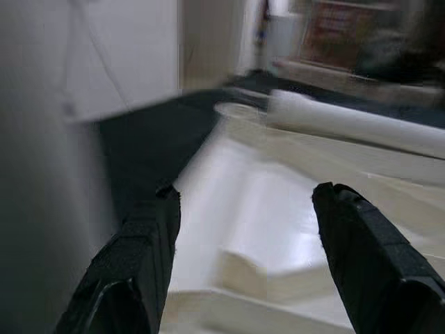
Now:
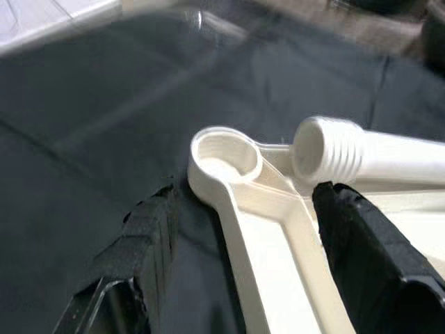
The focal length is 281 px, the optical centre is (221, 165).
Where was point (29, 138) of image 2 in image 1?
[118, 158]
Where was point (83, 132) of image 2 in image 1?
[153, 154]
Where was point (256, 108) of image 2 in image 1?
hidden
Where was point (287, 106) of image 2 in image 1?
hidden
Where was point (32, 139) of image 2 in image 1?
[119, 158]
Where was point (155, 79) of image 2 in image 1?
[204, 125]
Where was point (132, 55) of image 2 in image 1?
[187, 113]
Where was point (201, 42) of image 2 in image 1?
[241, 102]
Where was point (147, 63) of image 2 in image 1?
[199, 117]
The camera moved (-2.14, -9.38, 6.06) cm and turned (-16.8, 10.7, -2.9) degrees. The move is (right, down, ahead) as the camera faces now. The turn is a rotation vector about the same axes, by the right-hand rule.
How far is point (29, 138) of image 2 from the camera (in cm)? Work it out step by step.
Match in image 1: (118, 158)
Lens distortion: small
Without the rotation = (118, 158) rotated by (16.8, -10.7, 2.9) degrees = (47, 60)
Shift in y = 60 - 138 = -78 px
Pixels from centre = 60 - 165 = -105 px
Depth = (focal length · move down - pixels from centre · move ahead) / shift = (281 · (-9.38) - (-105) · 6.06) / (-78) = (-2635.78 - (-636.3)) / (-78) = -1999.48 / (-78) = 25.6 cm
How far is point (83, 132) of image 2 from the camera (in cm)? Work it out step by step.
Match in image 1: (153, 154)
Lens distortion: small
Without the rotation = (153, 154) rotated by (16.8, -10.7, 2.9) degrees = (91, 58)
Shift in y = 58 - 132 = -74 px
Pixels from centre = 58 - 165 = -107 px
Depth = (focal length · move down - pixels from centre · move ahead) / shift = (281 · (-9.38) - (-107) · 6.06) / (-74) = (-2635.78 - (-648.42)) / (-74) = -1987.36 / (-74) = 26.9 cm
